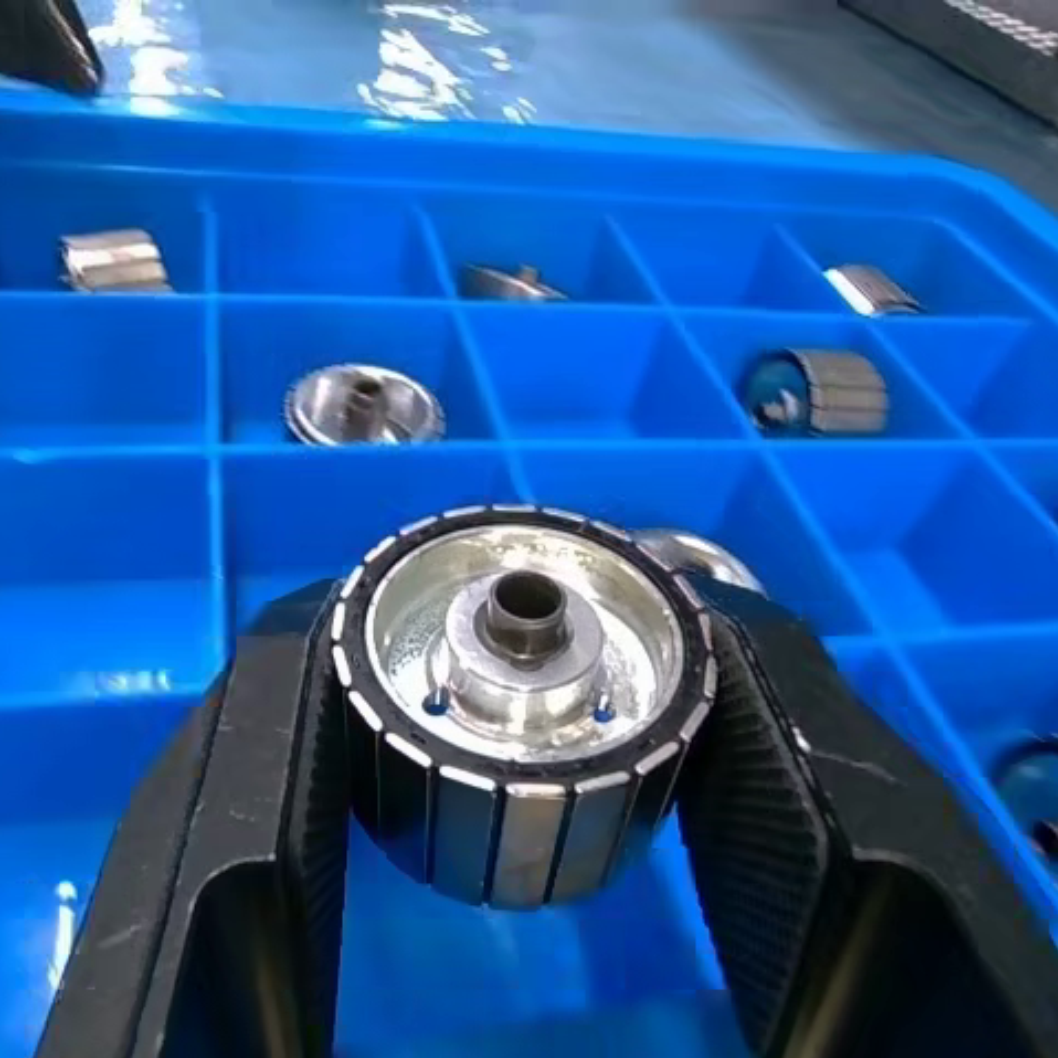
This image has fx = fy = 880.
Hey, how wide's the metal roller near x=529, y=672, in centimetres?
Answer: 3.3 cm
For this image, determine the depth of the metal roller near x=529, y=672. I need it in centimetres.
Answer: 7.5 cm
